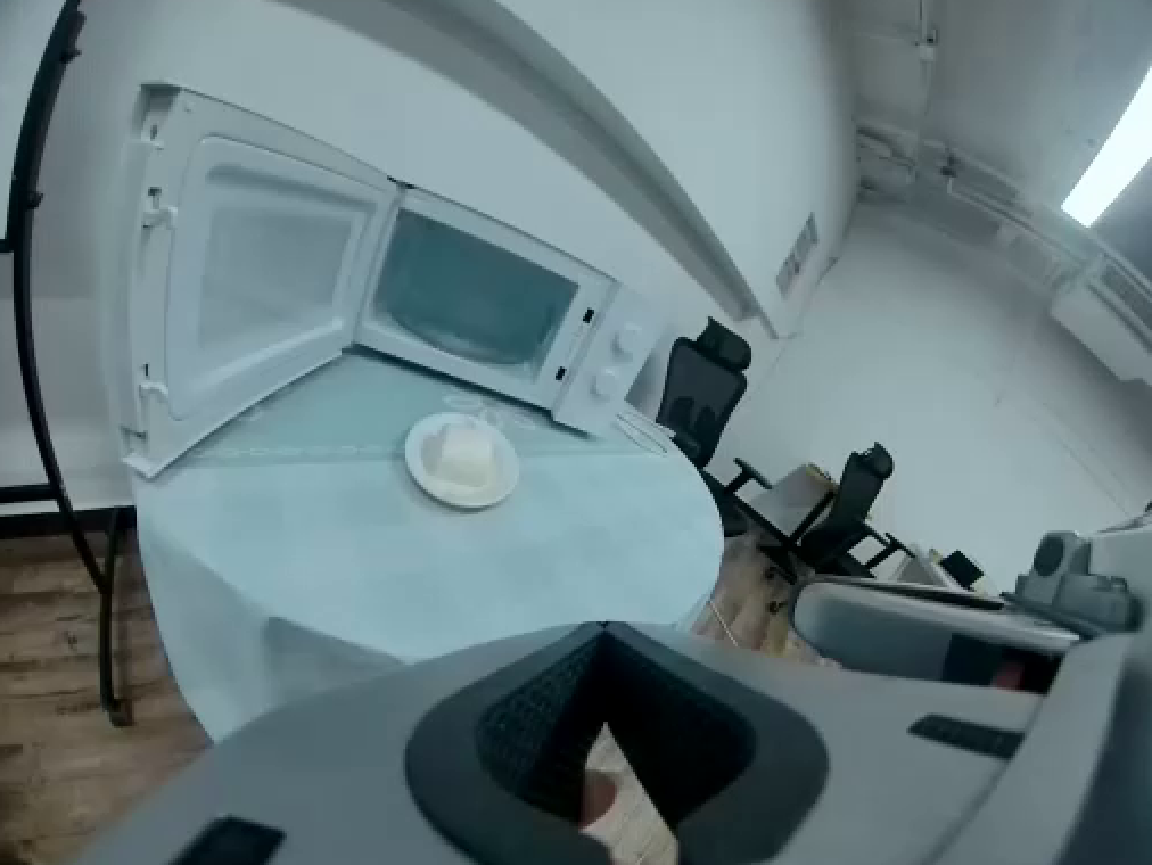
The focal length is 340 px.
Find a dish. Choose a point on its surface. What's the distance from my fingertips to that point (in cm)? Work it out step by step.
Where the fingertips would meet: at (628, 614), depth ≈ 11.0 cm
Dish: at (463, 460), depth ≈ 32.4 cm
Ahead = object depth − fingertip depth = 32.4 − 11.0 = 21.4 cm
Right of the fingertips ≈ -14.7 cm
Down from the fingertips ≈ -4.9 cm
Total distance = √(ahead² + right² + down²) = √(21.4² + (-14.7)² + (-4.9)²) = 26.4 cm
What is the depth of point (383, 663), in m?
0.170
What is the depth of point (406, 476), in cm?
30.9
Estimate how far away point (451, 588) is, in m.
0.237
